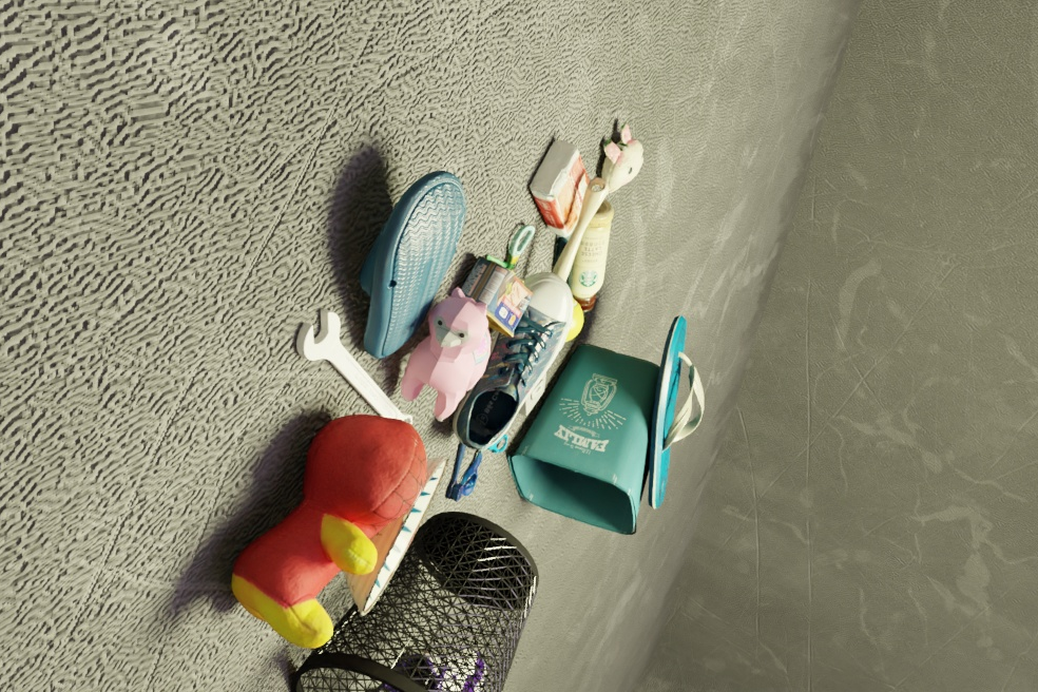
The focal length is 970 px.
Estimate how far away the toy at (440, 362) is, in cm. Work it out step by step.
Opposite edges: (483, 304), (435, 417)
True span across the line of sight ≈ 12.6 cm
Span in the image = √((483 − 435)² + (417 − 304)²) = 123 px
Distance from the camera = focal length × true span / span in the image = 970 × 12.6 / 123 = 99.4 cm
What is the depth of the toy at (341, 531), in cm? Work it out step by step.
Opposite edges: (406, 422), (275, 631)
True span across the line of sight ≈ 22.2 cm
Span in the image = √((406 − 275)² + (631 − 422)²) = 247 px
Distance from the camera = focal length × true span / span in the image = 970 × 22.2 / 247 = 87.2 cm
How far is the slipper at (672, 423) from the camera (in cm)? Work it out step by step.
Opposite edges: (683, 316), (655, 508)
True span across the line of sight ≈ 28.8 cm
Span in the image = √((683 − 655)² + (508 − 316)²) = 194 px
Distance from the camera = focal length × true span / span in the image = 970 × 28.8 / 194 = 144.0 cm
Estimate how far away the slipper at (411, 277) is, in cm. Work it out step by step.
Opposite edges: (455, 175), (364, 350)
True span across the line of sight ≈ 17.9 cm
Span in the image = √((455 − 364)² + (350 − 175)²) = 197 px
Distance from the camera = focal length × true span / span in the image = 970 × 17.9 / 197 = 88.1 cm
